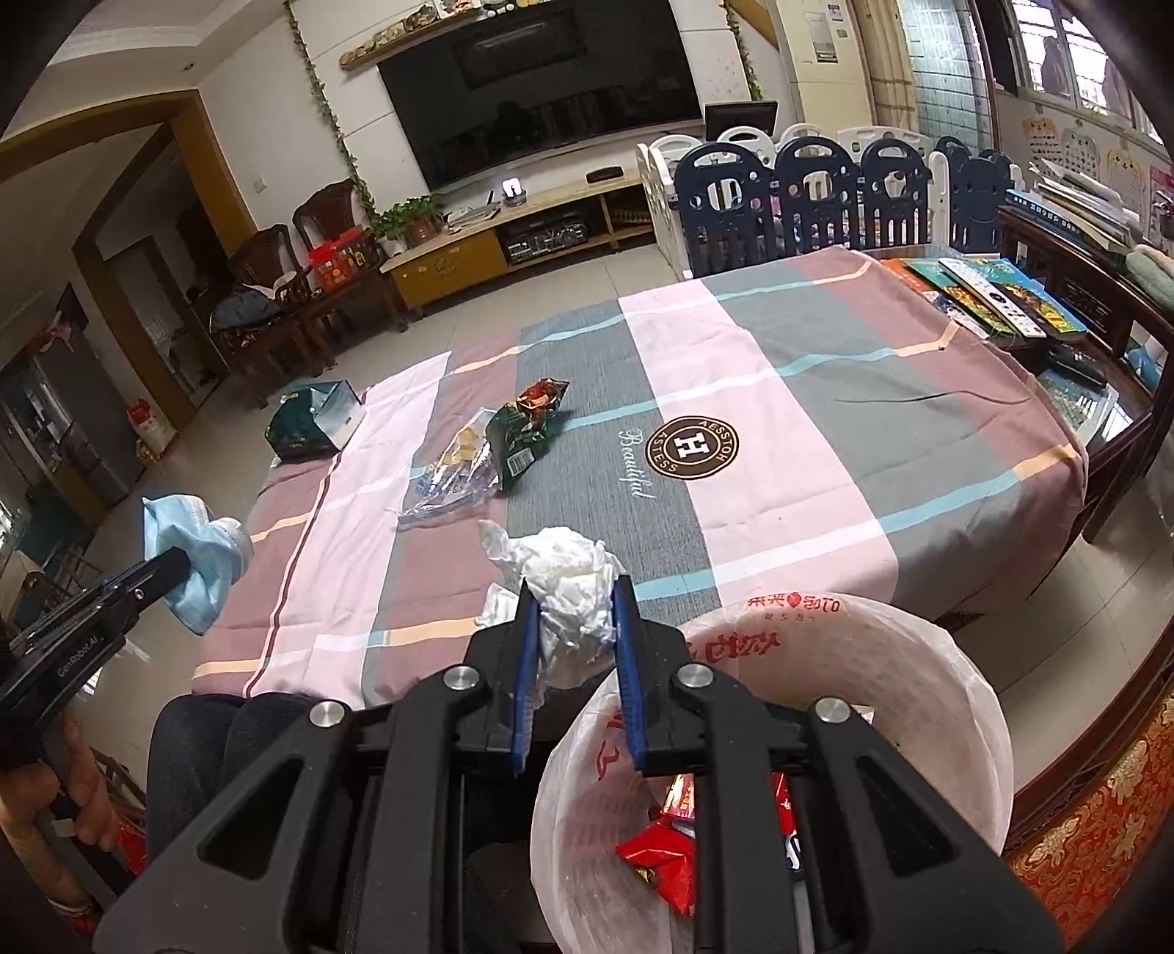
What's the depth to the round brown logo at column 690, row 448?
38.6 cm
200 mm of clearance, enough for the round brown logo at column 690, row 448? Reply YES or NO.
YES
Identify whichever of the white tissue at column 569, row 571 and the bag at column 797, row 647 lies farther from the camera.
the bag
